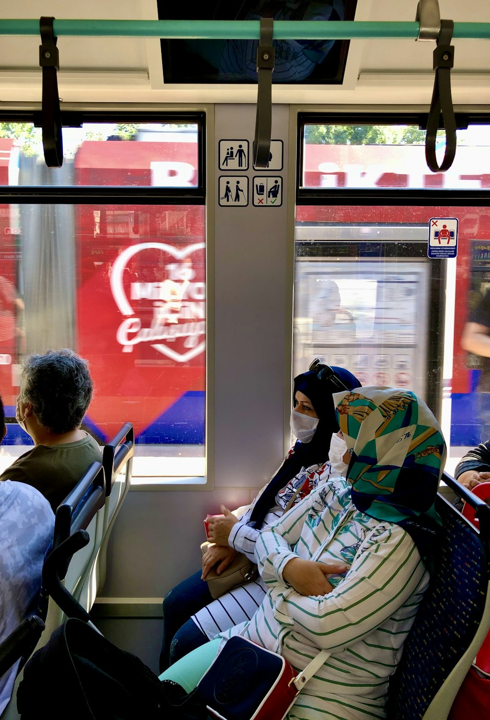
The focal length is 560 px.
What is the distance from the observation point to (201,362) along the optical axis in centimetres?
289

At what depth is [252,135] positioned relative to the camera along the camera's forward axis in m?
2.65

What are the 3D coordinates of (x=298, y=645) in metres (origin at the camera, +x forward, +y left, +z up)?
(1.45, -0.14, -0.74)

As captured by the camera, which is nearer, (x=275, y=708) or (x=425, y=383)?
(x=275, y=708)

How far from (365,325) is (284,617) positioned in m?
1.72

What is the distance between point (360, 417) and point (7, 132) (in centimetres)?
231

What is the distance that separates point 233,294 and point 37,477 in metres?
1.24

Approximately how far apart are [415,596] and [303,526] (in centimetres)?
42

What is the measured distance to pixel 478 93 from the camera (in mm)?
2531

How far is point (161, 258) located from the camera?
284 centimetres

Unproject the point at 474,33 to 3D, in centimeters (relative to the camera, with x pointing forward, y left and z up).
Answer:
(150, -61, 87)

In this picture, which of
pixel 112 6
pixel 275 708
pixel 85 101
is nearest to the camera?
pixel 275 708

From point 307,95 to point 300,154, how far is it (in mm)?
281

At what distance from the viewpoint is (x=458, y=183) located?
277cm

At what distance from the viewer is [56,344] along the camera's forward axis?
2.89 meters

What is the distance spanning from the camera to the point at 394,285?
2.85 meters

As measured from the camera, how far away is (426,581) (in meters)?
1.43

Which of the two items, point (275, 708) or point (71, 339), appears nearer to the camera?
point (275, 708)

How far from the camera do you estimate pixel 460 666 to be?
122 cm

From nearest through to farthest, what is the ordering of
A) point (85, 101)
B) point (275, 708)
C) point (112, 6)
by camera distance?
point (275, 708), point (112, 6), point (85, 101)

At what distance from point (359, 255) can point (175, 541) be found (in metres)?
1.72

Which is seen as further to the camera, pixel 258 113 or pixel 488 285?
pixel 488 285

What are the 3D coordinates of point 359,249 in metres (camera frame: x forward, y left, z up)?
(2.83, -0.58, 0.56)
